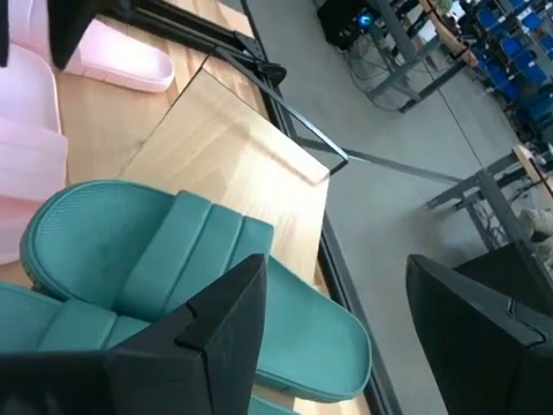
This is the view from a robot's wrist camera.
| the surface at [539, 323] depth (from camera) | 65mm |
| the green slides at [151, 277] depth (from camera) | 214mm |
| the surface at [463, 232] depth (from camera) | 3251mm |
| the surface at [272, 213] depth (from camera) | 377mm |
| the surface at [354, 153] depth (from camera) | 2736mm |
| the surface at [500, 337] depth (from camera) | 62mm |
| distance from camera to the surface at [150, 310] | 203mm |
| the surface at [258, 333] depth (from camera) | 95mm |
